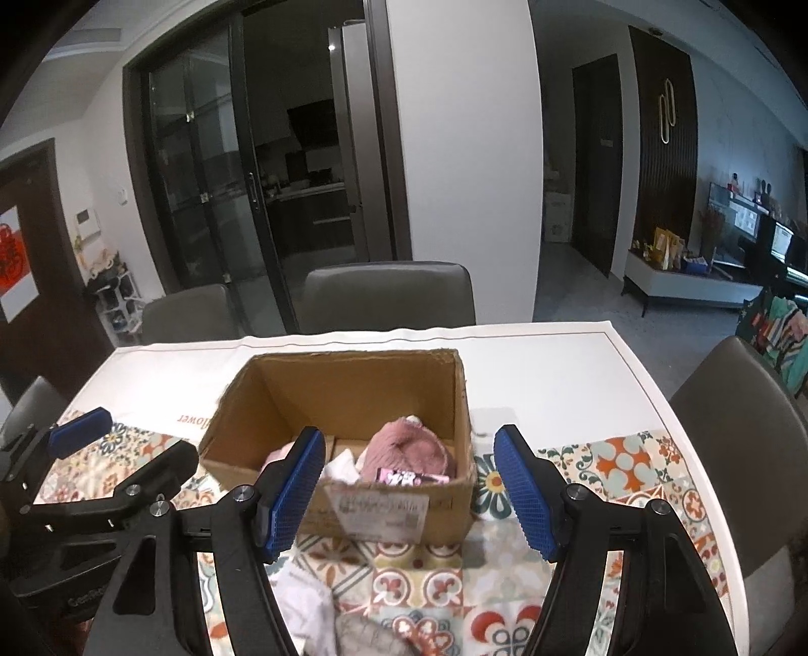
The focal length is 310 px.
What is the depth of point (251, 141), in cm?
109.5
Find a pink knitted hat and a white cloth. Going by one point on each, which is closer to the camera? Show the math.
Pink knitted hat: pixel (405, 445), depth ≈ 30.3 cm
White cloth: pixel (304, 600), depth ≈ 21.9 cm
Compare the depths: 21.9 < 30.3
Closer to the camera: white cloth
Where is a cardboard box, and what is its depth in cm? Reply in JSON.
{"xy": [349, 392], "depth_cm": 33.7}
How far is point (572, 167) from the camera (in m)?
2.582
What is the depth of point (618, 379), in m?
0.436
